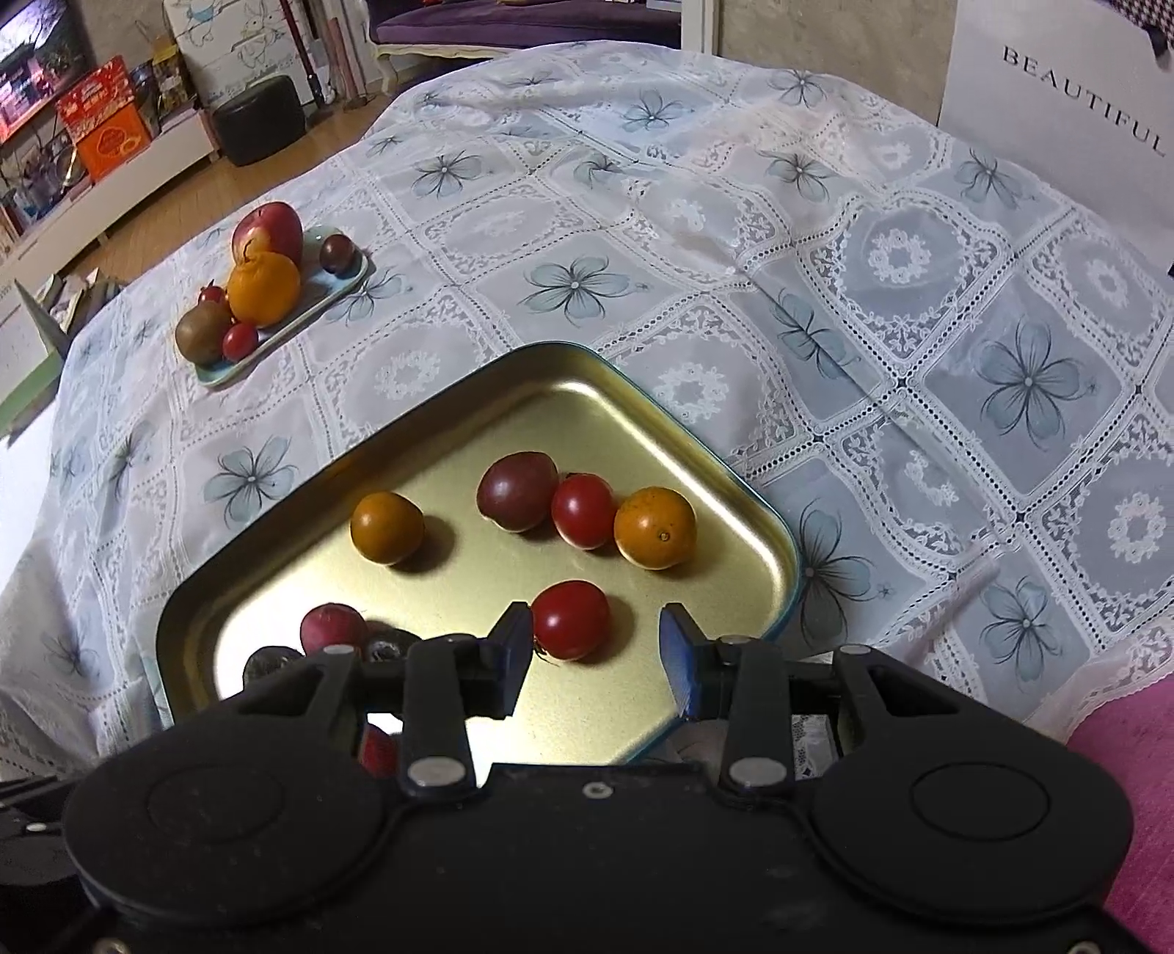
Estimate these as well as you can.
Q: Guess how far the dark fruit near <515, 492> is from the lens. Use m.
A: 0.260 m or so.
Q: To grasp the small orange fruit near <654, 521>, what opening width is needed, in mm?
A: About 37 mm.
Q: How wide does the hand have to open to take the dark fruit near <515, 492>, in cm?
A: It's about 3.6 cm across.
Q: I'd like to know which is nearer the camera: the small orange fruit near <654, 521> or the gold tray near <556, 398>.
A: The closer one is the small orange fruit.
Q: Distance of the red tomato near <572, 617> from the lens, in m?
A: 0.225 m from the camera.
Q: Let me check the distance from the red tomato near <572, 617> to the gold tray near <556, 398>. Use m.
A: It's about 0.143 m.
